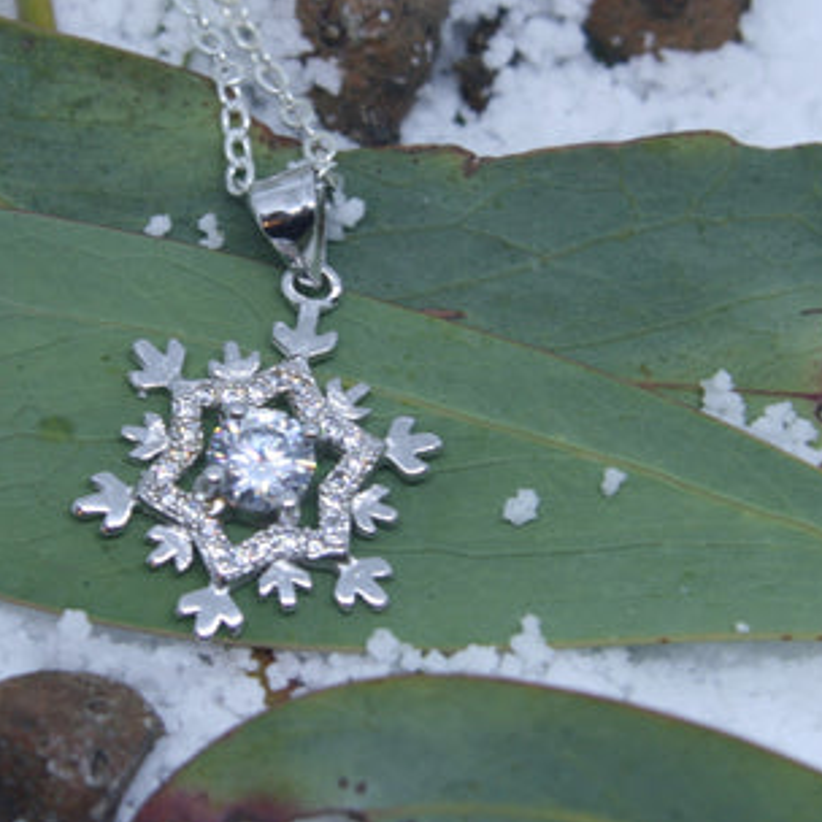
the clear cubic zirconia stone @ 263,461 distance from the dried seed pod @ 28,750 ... 2 centimetres
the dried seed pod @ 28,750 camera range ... 9 centimetres
